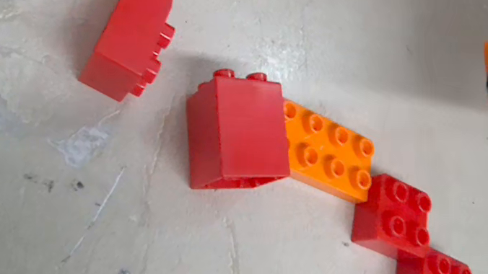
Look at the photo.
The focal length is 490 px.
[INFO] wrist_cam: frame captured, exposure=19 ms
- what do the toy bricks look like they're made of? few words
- shiny hard plastic
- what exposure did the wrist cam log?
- The wrist cam logged an exposure of 19 ms.
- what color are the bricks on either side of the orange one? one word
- red
- Measure the width of the square red brick near <393, 215> from the image.
- 36 mm
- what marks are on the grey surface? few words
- scratches, scuffs and dark specks
